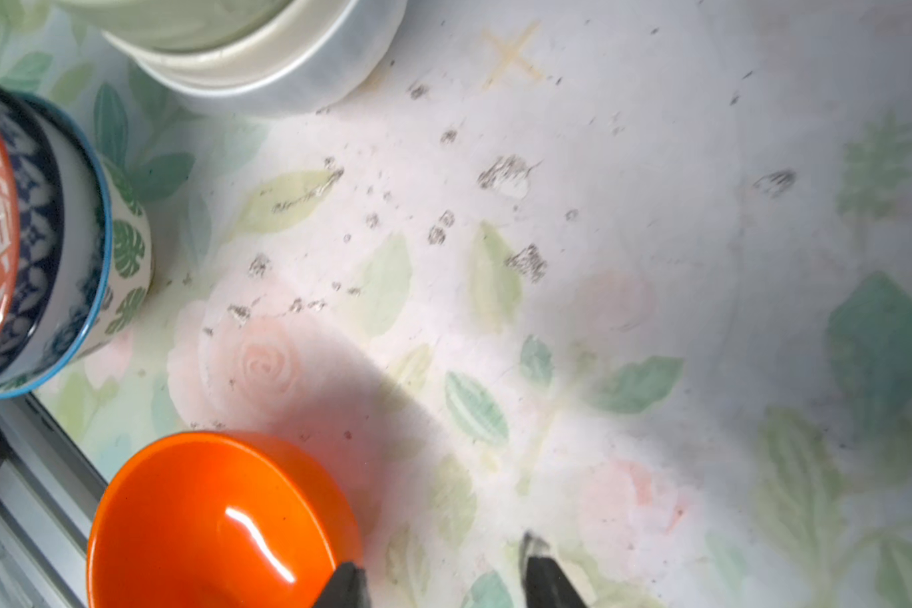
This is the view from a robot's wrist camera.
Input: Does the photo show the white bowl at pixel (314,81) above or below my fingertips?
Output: Above
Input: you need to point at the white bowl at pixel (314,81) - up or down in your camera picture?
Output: up
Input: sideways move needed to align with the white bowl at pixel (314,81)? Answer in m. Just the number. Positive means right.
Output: -0.04
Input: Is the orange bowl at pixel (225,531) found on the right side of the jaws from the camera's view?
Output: No
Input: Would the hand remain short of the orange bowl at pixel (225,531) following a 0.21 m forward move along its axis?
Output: No
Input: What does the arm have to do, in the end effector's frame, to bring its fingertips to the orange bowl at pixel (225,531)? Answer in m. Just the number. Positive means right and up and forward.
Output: (-0.10, -0.09, 0.09)
